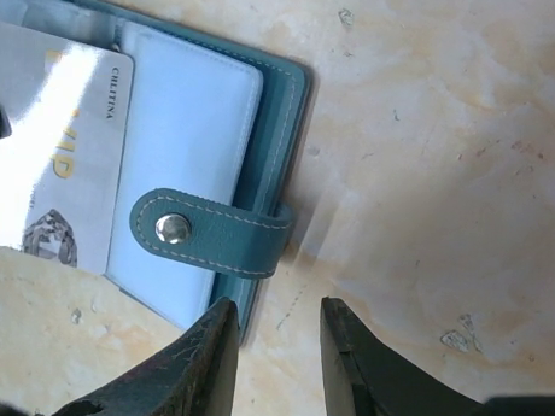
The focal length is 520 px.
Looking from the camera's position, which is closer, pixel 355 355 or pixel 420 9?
pixel 355 355

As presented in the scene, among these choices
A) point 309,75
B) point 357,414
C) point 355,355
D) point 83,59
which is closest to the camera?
point 357,414

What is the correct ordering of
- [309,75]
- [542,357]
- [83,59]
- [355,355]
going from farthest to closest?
[83,59] → [309,75] → [542,357] → [355,355]

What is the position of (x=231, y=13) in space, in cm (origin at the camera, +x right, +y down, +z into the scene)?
(-1.4, -6.0, 16.6)

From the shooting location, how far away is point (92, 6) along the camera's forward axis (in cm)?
18.9

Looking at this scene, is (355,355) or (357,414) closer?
(357,414)

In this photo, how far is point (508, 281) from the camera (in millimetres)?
136

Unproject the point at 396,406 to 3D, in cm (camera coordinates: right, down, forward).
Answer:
(1.7, 2.8, 7.1)

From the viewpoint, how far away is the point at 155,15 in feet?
0.600

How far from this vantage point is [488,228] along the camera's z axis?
136 millimetres

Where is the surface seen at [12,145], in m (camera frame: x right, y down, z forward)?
(-0.099, -0.023, 0.200)

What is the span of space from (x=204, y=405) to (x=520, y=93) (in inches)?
4.03

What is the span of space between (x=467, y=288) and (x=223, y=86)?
0.302 ft

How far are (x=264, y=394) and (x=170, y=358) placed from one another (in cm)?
10.2

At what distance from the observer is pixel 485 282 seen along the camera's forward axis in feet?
0.455

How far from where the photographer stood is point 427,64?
137 millimetres

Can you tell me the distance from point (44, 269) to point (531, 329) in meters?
0.210

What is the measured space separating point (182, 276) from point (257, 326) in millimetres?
32

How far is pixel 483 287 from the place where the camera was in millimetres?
139

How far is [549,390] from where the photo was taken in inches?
5.29

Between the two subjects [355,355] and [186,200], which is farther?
[186,200]

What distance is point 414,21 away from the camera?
5.40 inches

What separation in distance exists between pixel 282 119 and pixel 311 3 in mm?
34
